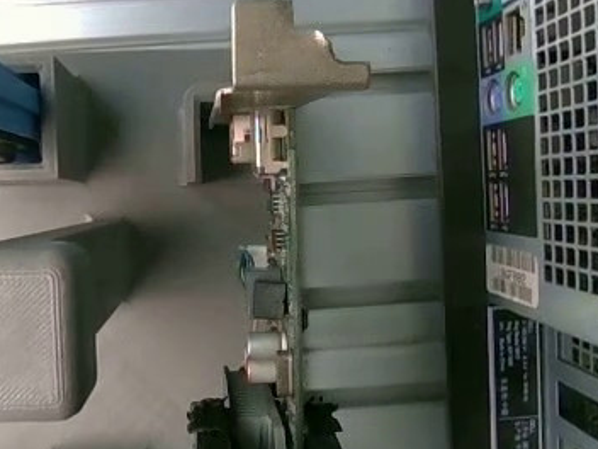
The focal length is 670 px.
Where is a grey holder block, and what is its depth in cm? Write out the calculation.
Location: (7, 317)
Edge pixels: (20, 238), (20, 420)
Span in pixels = 420 - 238 = 182 px
Real span ≈ 3.0 cm
Distance from the camera = focal length · real span / span in pixels = 670 · 3.0 / 182 = 11.0 cm
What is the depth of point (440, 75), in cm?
23.2
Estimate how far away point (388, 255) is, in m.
0.254
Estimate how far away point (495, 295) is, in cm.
23.2
